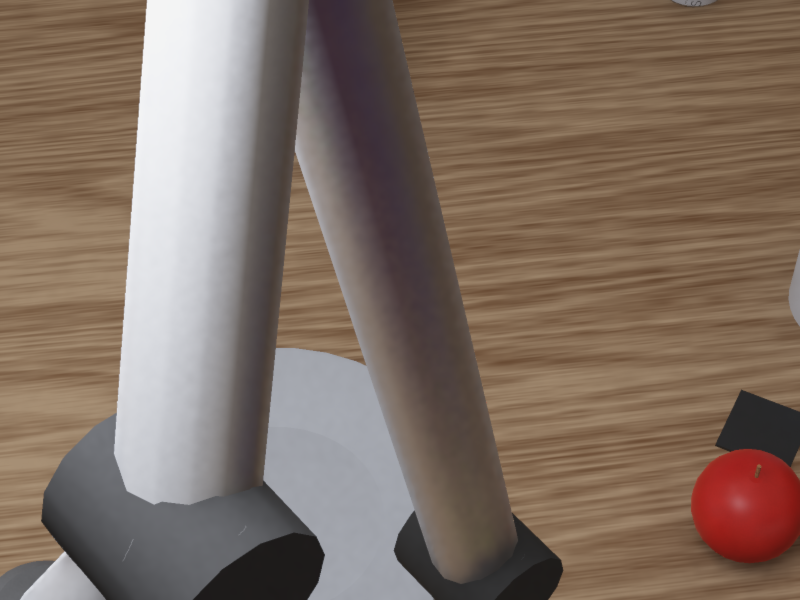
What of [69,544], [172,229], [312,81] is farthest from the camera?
[312,81]

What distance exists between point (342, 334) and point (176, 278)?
754 millimetres

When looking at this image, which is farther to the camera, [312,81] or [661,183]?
[661,183]

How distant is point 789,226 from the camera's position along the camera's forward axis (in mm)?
1319

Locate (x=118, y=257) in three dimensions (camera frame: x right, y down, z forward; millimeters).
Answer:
(-193, -29, 1296)

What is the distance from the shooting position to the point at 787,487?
110.9 cm

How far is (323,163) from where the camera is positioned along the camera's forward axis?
0.61m

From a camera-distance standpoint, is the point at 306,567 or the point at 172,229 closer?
the point at 172,229

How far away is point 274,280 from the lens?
0.51 meters

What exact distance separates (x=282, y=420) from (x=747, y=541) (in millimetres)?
301

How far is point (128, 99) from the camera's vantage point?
54.88 inches

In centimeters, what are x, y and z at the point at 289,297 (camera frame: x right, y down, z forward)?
(-7.4, -0.2, 127.4)

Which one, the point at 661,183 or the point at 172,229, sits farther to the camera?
the point at 661,183

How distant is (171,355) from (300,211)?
0.82 m

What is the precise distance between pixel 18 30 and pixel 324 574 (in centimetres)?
54.0

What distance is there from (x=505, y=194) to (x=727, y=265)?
163 millimetres

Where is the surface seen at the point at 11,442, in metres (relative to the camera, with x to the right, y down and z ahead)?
(-0.246, 0.090, 1.197)

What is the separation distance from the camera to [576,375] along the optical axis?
4.050 ft

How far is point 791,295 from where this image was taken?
1268mm

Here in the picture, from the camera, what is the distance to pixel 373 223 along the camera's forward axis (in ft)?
2.08

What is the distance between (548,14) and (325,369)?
0.40 m

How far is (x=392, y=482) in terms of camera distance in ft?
3.84

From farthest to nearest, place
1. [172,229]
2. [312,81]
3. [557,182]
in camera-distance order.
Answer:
1. [557,182]
2. [312,81]
3. [172,229]
